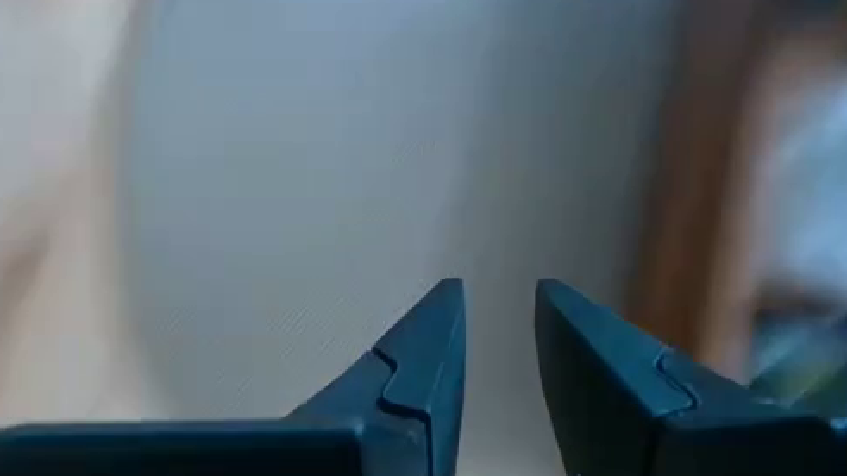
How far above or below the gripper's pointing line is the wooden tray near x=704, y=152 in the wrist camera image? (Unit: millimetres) That's 9 mm up, gripper frame.
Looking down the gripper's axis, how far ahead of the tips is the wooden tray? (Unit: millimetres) Estimated 77 mm.
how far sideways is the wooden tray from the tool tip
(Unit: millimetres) Maybe 69 mm right.
